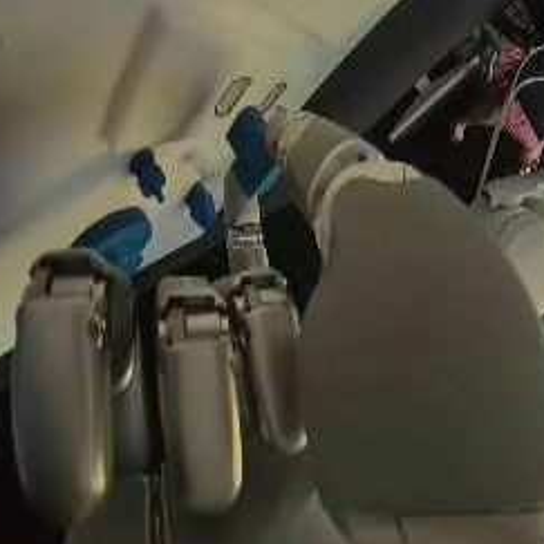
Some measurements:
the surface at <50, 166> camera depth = 0.097 m.
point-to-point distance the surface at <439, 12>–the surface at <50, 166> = 0.334 m.
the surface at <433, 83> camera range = 1.202 m.
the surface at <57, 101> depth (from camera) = 0.078 m.
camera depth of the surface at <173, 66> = 0.095 m.
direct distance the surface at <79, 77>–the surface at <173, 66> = 0.033 m.
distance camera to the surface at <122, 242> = 0.168 m.
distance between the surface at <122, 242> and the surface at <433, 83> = 1.525 m.
